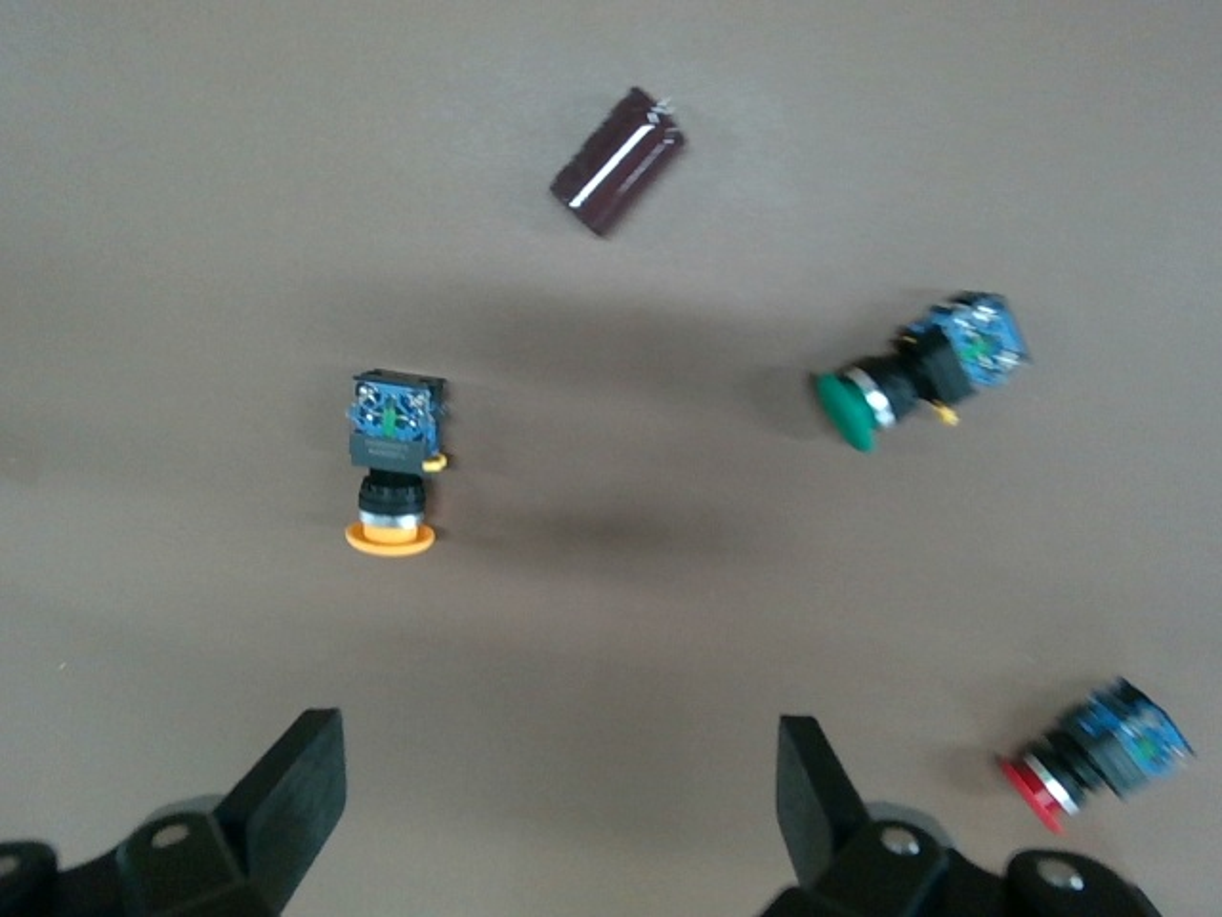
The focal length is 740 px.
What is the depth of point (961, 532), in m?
0.349
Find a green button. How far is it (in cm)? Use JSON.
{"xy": [913, 373], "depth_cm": 30.5}
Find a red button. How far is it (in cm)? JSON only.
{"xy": [1077, 757], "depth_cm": 36.2}
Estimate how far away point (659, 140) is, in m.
0.281
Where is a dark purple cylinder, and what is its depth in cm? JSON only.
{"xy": [619, 161], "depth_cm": 28.2}
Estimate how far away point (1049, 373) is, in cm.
32.6
